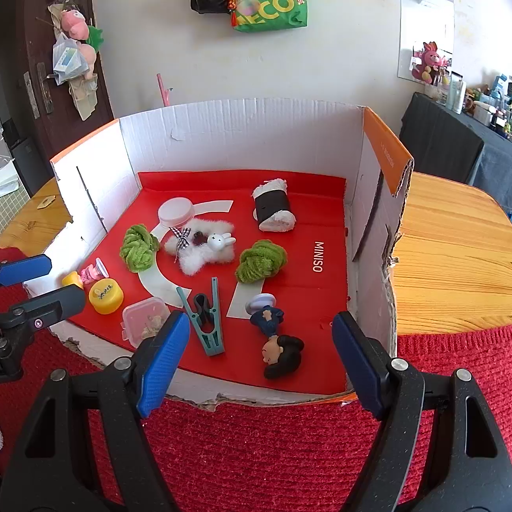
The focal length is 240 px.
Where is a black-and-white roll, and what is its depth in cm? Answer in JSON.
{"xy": [273, 207], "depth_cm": 20.5}
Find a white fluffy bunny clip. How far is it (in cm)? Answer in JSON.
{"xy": [202, 246], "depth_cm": 18.7}
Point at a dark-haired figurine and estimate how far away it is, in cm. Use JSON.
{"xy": [283, 351], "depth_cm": 12.1}
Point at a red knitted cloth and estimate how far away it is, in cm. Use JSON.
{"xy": [281, 453], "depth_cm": 10.3}
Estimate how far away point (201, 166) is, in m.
0.239
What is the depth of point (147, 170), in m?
0.255
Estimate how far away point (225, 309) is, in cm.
16.5
